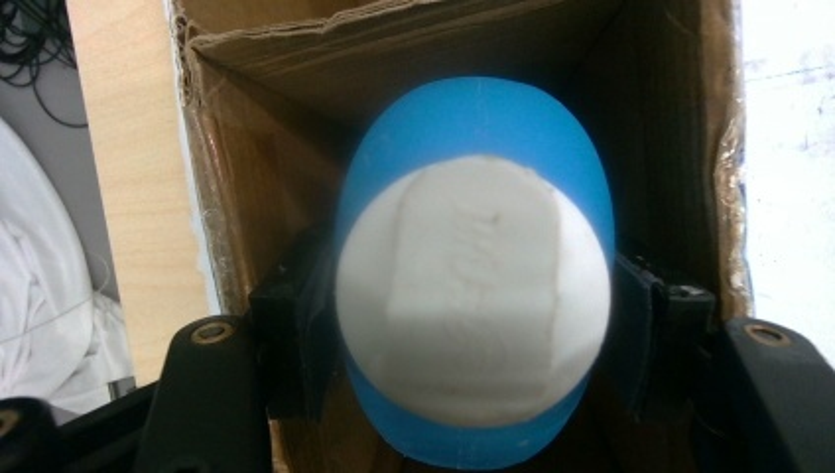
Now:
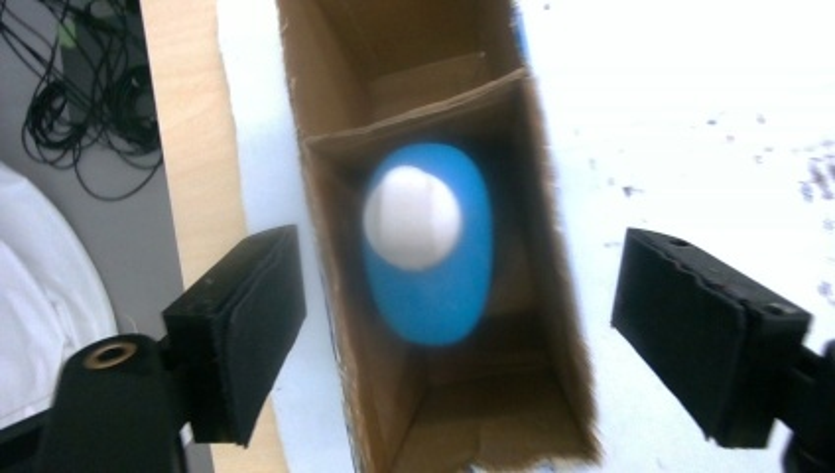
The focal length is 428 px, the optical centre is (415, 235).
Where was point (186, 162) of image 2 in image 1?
[110, 86]
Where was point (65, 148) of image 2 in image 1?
[21, 63]
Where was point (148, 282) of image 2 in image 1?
hidden
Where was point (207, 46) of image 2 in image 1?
out of view
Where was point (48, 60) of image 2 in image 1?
out of view
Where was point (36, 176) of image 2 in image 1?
out of view
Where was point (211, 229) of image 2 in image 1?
[145, 180]
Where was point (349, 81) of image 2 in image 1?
out of view
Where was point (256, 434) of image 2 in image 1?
hidden
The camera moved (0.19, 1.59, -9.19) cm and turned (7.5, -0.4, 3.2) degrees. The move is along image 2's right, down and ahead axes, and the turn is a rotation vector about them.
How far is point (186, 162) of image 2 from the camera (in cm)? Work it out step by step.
Same point in image 1: (110, 86)
Lens distortion: small
With the camera's turn undone = (110, 86) rotated by (-7.5, 0.4, -3.2) degrees = (118, 163)
Disparity in x = 118 − 186 = -68 px
Pixels from centre = 118 − 415 = -297 px
Depth = (focal length × move right − pixels from centre × move ahead) ÷ disparity = (428 × 0.19 − (-297) × (-9.19)) ÷ (-68) = (81.32 − 2729.43) ÷ (-68) = -2648.11 ÷ (-68) = 38.9 cm
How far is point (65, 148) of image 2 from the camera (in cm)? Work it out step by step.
Same point in image 1: (21, 63)
Lens distortion: small
With the camera's turn undone = (21, 63) rotated by (-7.5, 0.4, -3.2) degrees = (35, 147)
Disparity in x = 35 − 65 = -30 px
Pixels from centre = 35 − 415 = -380 px
Depth = (focal length × move right − pixels from centre × move ahead) ÷ disparity = (428 × 0.19 − (-380) × (-9.19)) ÷ (-30) = (81.32 − 3492.2) ÷ (-30) = -3410.88 ÷ (-30) = 113.7 cm
